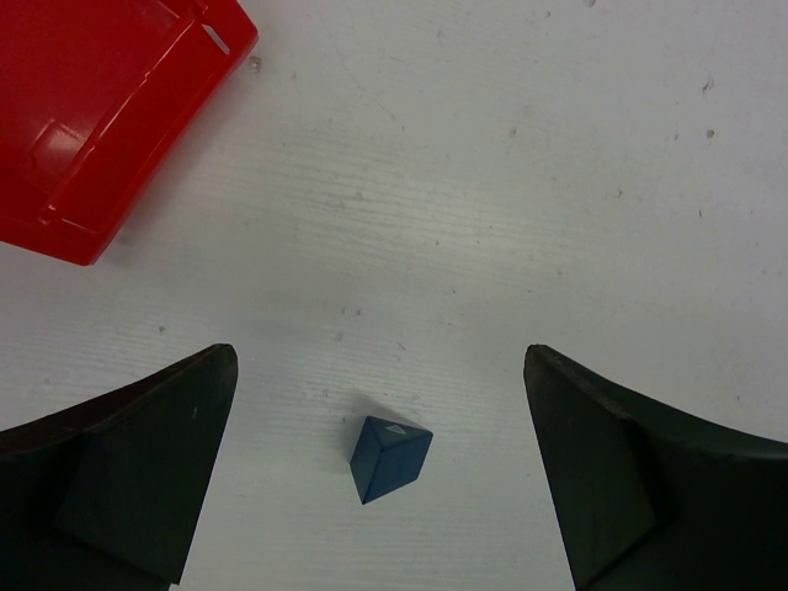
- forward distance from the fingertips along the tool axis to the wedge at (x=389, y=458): 1.5 centimeters.
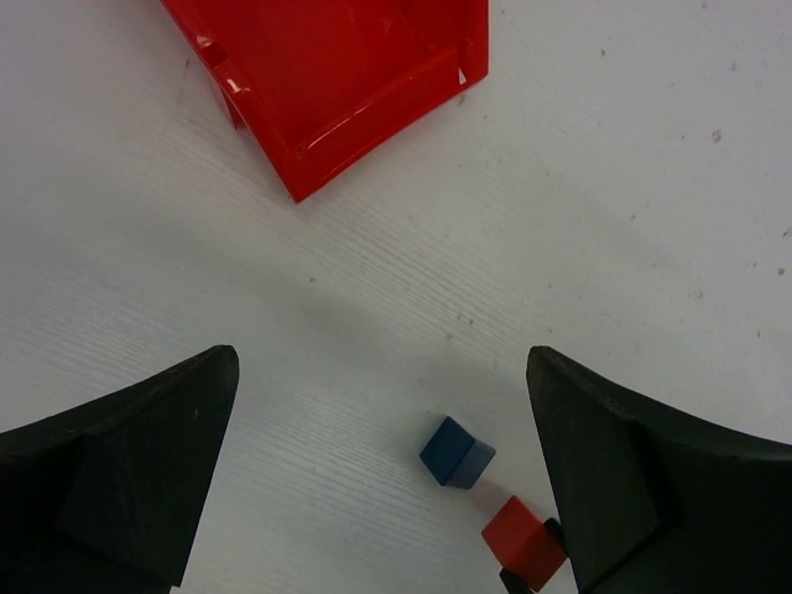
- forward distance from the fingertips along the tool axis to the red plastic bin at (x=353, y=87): 17.2 centimeters.
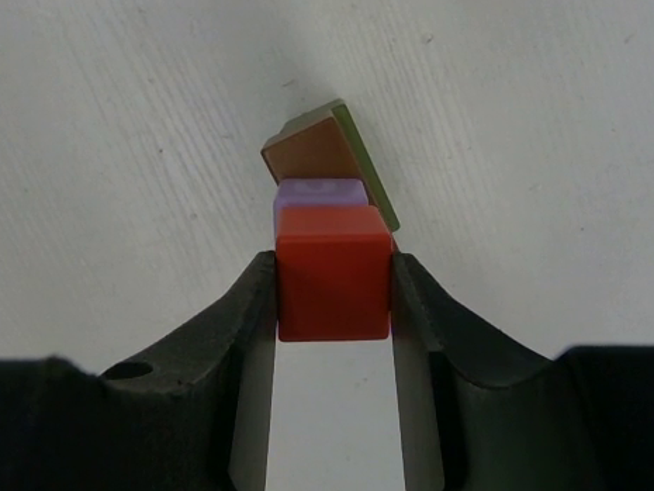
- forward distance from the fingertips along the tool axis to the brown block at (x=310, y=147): 5.7 centimeters.
